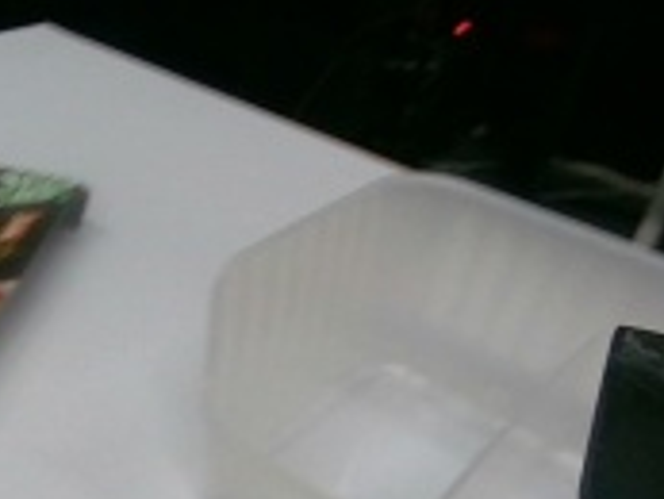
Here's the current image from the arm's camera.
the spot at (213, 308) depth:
10.3 inches
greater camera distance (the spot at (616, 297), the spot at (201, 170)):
the spot at (201, 170)
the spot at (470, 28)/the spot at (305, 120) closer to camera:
the spot at (305, 120)
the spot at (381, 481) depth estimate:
12.7 inches
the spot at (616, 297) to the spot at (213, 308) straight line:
6.0 inches
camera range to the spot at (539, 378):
13.9 inches
